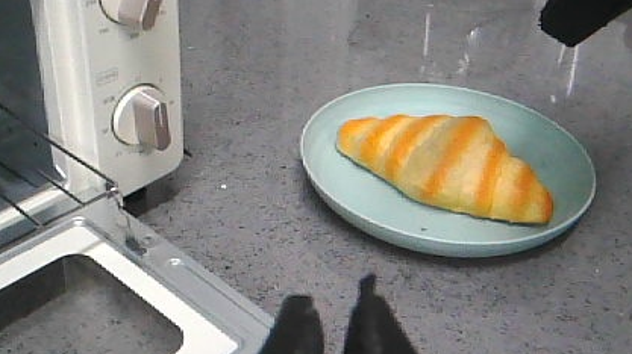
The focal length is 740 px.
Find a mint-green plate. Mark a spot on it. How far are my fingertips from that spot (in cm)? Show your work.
Where the fingertips would meet: pixel (334, 349), depth ≈ 11.6 cm
Mint-green plate: pixel (364, 198), depth ≈ 49.2 cm
Ahead = object depth - fingertip depth = 49.2 - 11.6 = 37.6 cm
Right of the fingertips ≈ 1.8 cm
Down from the fingertips ≈ 0.7 cm
Distance = √(ahead² + right² + down²) = √(37.6² + 1.8² + 0.7²) = 37.6 cm
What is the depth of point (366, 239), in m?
0.46
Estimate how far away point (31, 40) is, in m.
0.38
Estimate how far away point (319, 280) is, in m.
0.43
